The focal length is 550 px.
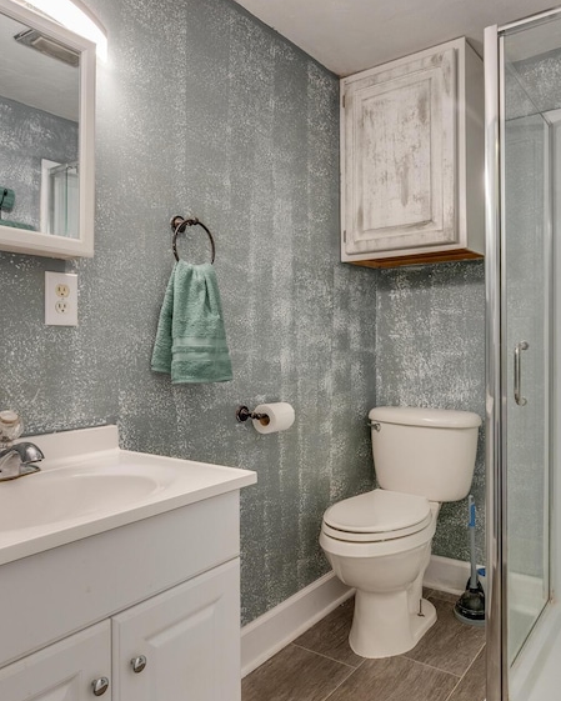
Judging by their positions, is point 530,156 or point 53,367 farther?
point 530,156

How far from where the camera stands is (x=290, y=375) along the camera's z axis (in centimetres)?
211

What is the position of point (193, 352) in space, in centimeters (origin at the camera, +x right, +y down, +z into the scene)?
(-24, 1, 157)

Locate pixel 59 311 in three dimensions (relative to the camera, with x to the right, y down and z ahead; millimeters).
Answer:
(-539, -97, 1388)

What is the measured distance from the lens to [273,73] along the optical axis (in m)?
2.02

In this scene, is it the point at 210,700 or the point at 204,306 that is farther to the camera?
the point at 204,306

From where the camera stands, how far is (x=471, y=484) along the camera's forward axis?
90.6 inches

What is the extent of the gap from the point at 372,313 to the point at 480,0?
131 centimetres

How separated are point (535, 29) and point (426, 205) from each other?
2.34 feet

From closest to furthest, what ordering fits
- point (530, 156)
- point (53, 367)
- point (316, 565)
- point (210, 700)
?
point (210, 700) → point (53, 367) → point (530, 156) → point (316, 565)

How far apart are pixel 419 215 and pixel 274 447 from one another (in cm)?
105

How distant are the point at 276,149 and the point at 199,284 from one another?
2.43 feet

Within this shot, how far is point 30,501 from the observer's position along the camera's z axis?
3.88 feet

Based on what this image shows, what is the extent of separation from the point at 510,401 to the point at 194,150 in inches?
48.6

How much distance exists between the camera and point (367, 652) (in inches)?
77.0

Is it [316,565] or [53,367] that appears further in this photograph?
[316,565]

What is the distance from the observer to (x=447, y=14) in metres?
1.91

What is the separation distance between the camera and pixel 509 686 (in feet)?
5.17

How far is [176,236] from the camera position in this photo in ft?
5.50

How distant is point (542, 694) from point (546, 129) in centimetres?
191

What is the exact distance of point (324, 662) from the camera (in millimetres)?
1926

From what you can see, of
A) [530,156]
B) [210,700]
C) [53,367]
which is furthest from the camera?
[530,156]

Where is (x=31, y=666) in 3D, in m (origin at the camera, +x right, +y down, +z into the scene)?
(-0.36, 0.46, 0.85)
